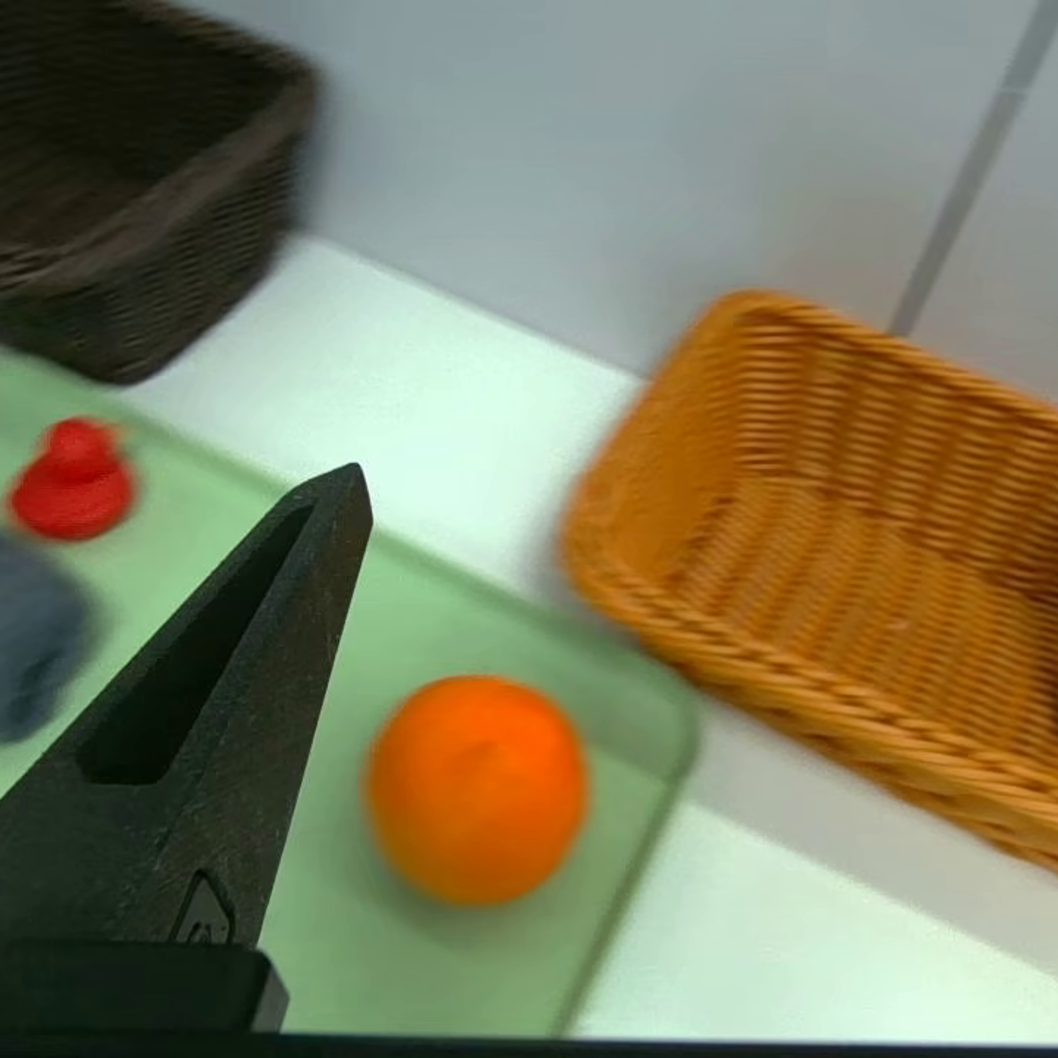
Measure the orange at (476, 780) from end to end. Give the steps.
Actual size ≈ 7.0 cm
Endpoints: (476, 676), (476, 904)
Size in pixels = 904 − 676 = 228 px
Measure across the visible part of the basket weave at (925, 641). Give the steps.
Actual size ≈ 17.9 cm
Endpoints: (867, 775), (1033, 398)
Size in pixels = √((1033 − 867)² + (775 − 398)²) = 412 px
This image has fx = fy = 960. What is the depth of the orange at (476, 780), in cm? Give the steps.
Distance = focal length × actual size / size in pixels = 960 × 7.0 / 228 = 29.5 cm
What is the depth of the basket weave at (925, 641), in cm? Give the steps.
Distance = focal length × actual size / size in pixels = 960 × 17.9 / 412 = 41.7 cm
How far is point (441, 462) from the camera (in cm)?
45.8
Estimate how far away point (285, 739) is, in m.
0.09
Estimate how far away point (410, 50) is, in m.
0.43
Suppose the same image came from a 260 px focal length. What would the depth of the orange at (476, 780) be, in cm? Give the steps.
Distance = focal length × actual size / size in pixels = 260 × 7.0 / 228 = 8.0 cm
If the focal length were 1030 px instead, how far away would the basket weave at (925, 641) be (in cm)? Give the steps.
Distance = focal length × actual size / size in pixels = 1030 × 17.9 / 412 = 44.8 cm
